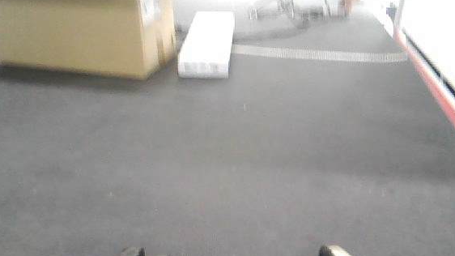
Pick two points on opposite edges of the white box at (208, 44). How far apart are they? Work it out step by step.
Real size ≈ 14.5 cm
Edges: (183, 44), (231, 44)
Size in pixels = 231 - 183 = 48 px
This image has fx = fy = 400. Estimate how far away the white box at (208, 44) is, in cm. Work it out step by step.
Depth = focal length * real size / size in pixels = 400 * 14.5 / 48 = 120.8 cm
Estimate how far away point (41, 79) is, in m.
1.07
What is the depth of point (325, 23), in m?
1.70
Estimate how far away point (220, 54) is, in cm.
112.2
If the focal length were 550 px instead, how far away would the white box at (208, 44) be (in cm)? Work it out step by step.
Depth = focal length * real size / size in pixels = 550 * 14.5 / 48 = 166.1 cm
